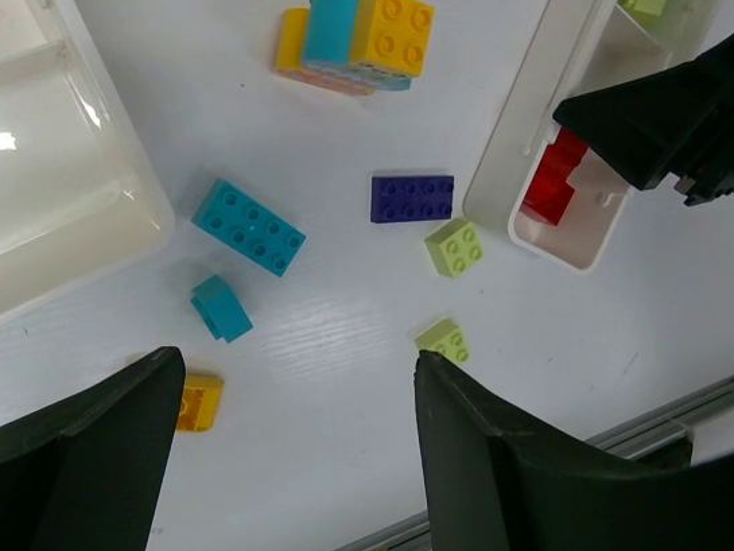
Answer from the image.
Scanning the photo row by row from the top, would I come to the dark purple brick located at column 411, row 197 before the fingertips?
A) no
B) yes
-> B)
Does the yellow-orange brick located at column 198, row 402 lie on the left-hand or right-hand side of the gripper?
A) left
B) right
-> A)
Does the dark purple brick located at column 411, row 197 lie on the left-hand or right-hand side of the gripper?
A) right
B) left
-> A)
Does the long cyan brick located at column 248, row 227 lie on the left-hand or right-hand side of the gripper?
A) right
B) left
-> B)
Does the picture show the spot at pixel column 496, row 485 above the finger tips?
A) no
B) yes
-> A)
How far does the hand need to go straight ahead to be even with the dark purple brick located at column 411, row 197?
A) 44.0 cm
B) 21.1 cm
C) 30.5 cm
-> B)
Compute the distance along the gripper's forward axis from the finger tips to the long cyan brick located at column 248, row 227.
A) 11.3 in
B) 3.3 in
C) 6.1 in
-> C)
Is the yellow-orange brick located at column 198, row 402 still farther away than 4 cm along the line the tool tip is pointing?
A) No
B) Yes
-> B)
